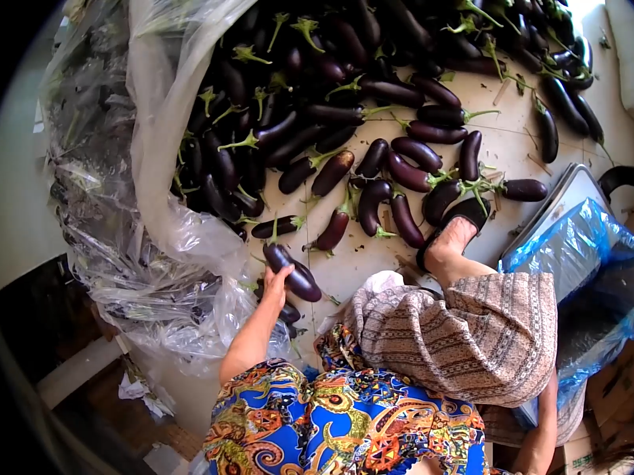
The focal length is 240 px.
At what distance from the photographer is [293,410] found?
21.2cm

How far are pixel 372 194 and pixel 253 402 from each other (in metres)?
0.493

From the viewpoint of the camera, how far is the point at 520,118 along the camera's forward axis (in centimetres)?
38.8

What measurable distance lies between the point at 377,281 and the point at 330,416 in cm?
34.7

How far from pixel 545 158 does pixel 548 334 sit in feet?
1.651

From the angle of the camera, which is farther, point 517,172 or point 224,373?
point 517,172

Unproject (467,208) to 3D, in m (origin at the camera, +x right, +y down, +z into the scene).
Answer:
(0.352, -0.070, 0.491)

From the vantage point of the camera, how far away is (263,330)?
1.616ft

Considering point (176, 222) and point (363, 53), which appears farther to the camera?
point (176, 222)

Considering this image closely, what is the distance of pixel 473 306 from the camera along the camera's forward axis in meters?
0.240

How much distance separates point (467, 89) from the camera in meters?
0.430

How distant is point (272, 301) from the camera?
1.855 ft

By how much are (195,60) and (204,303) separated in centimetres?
83.6

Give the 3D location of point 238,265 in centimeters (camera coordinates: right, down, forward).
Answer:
(-26.8, 9.5, 79.7)

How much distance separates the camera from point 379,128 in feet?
1.792

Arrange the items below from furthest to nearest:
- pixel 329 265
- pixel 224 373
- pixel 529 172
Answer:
pixel 329 265, pixel 529 172, pixel 224 373

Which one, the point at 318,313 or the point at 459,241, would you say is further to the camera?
the point at 318,313

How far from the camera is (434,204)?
1.669 feet

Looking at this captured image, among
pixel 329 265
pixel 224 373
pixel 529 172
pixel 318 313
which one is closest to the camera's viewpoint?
pixel 224 373

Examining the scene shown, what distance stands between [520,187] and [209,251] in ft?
2.580

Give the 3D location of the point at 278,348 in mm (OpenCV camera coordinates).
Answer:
(-148, 397, 806)

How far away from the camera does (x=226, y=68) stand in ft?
1.354

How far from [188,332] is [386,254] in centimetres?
86.5
